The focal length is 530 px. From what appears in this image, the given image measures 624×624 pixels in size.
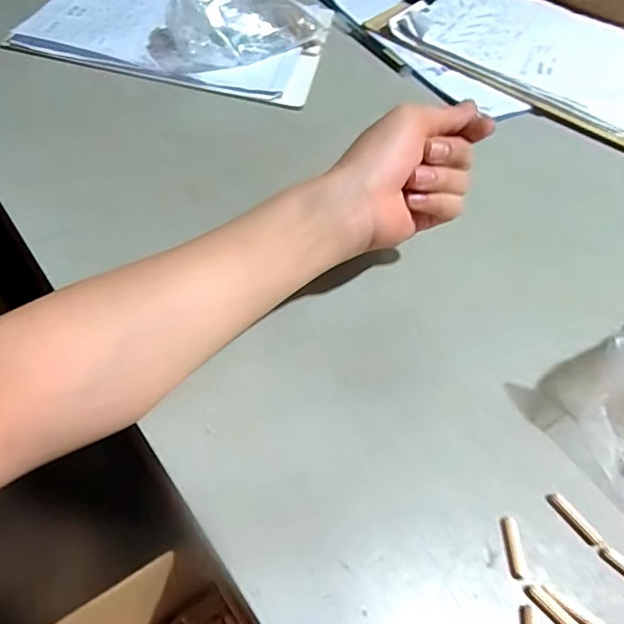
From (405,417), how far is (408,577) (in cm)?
8.6

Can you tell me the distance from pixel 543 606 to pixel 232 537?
15.7 centimetres

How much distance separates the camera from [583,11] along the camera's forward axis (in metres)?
0.681

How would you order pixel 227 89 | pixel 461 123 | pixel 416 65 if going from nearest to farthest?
pixel 461 123 → pixel 227 89 → pixel 416 65

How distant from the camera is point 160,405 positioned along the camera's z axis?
308 mm

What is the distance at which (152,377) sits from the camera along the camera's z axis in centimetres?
28.3

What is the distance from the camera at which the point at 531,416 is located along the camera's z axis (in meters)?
0.355

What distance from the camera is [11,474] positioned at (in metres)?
0.262

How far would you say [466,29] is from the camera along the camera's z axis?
617 millimetres

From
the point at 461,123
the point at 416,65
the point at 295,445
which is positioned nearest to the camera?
the point at 295,445

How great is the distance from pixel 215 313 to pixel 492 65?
475 millimetres

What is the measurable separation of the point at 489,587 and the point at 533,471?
0.074 m

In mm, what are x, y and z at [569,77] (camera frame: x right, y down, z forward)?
(277, -258, 597)

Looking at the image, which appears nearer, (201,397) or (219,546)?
(219,546)

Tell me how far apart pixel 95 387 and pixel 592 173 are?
0.473 metres

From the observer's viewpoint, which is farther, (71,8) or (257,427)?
(71,8)

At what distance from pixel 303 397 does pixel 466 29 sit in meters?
0.509

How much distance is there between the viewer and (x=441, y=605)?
283mm

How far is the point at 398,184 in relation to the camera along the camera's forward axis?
32.6 cm

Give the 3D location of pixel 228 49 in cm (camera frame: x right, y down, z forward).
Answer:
(-8.5, -26.8, 51.1)

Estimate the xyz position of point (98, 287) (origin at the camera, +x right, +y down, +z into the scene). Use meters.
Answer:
(-0.121, -0.014, 0.283)

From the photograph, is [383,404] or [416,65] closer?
[383,404]

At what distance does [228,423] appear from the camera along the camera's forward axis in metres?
0.315
